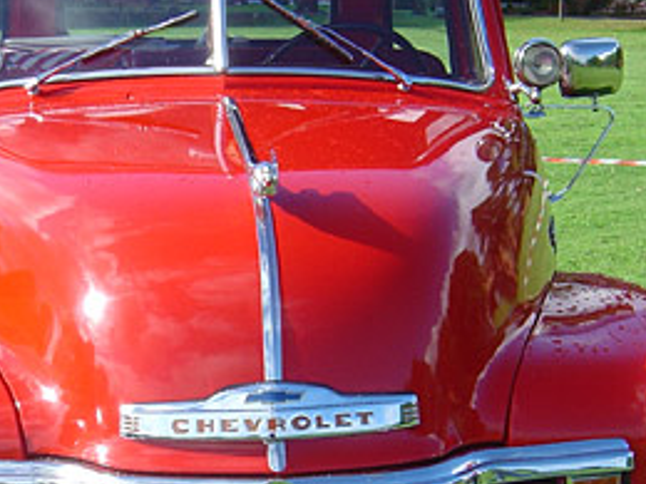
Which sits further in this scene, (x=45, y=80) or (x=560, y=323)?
(x=45, y=80)

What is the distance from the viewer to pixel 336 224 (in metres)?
3.15

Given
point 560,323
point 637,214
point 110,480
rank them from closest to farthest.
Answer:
point 110,480, point 560,323, point 637,214

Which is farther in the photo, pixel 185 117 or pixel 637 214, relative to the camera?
pixel 637 214

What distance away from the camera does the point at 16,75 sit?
14.2ft

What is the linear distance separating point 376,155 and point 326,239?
1.62 feet

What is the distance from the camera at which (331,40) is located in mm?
4314

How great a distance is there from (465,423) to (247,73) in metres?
1.56

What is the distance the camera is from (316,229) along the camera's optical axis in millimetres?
3111

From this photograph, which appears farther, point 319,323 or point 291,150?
point 291,150

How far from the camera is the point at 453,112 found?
161 inches

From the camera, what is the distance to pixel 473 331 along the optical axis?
3.14 metres

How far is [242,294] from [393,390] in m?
0.37

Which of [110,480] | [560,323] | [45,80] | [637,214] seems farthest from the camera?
[637,214]

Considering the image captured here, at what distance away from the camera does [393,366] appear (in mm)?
2917

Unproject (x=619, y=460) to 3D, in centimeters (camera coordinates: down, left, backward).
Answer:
(45, -61, -293)

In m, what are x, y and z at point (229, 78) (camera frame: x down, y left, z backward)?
(-0.47, 0.27, -4.14)

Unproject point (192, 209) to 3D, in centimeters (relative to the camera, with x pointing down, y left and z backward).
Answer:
(-7, 29, -315)

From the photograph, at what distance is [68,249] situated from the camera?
3136mm

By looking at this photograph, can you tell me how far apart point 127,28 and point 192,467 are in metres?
1.93

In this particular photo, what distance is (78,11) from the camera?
4.58m

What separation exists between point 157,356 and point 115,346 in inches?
4.1

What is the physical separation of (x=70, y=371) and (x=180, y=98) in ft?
4.10
